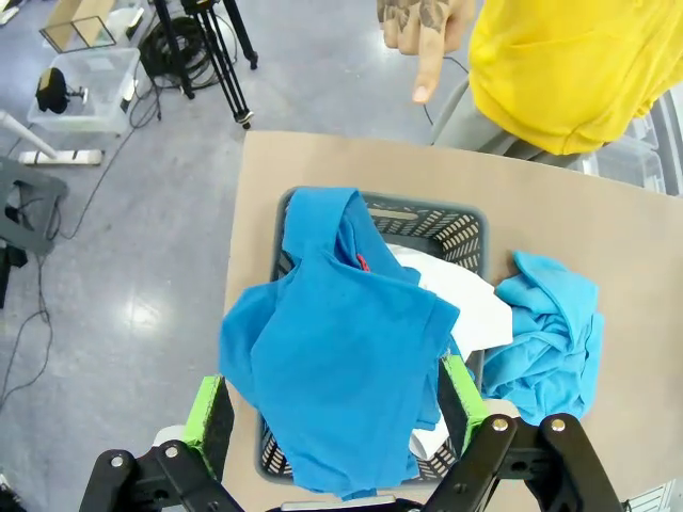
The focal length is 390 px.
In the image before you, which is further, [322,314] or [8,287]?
[8,287]

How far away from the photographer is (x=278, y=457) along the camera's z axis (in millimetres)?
372

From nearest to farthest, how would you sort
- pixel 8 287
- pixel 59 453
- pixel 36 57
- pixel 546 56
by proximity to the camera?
pixel 546 56, pixel 59 453, pixel 8 287, pixel 36 57

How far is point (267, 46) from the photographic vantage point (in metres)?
1.516

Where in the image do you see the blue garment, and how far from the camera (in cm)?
(342, 341), 26.2 cm

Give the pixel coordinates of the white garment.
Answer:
[464, 304]

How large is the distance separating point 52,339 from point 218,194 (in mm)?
954

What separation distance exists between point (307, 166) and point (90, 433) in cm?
147.6

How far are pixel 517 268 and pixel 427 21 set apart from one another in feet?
1.214

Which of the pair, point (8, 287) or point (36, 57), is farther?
point (36, 57)

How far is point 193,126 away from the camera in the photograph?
4.729 ft

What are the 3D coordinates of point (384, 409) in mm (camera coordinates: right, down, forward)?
(31, 108, 262)

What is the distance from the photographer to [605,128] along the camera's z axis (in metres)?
0.600

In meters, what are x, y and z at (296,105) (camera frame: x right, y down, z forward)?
(-0.183, -0.623, 1.475)

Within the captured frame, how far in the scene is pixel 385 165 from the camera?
52.7cm

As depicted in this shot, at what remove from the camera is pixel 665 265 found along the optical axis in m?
0.542

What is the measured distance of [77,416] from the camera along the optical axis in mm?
1233

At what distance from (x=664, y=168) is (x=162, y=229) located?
257.5 cm

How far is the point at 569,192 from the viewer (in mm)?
545
